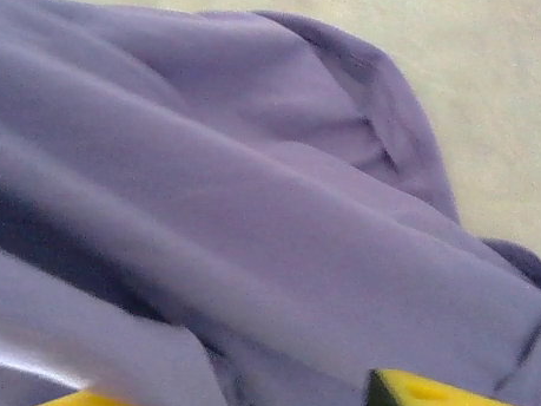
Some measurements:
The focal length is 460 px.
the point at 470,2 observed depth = 0.36m
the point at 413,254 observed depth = 0.20m
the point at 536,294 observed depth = 0.22m
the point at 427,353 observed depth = 0.19m
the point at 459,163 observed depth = 0.30m
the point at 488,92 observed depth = 0.32m
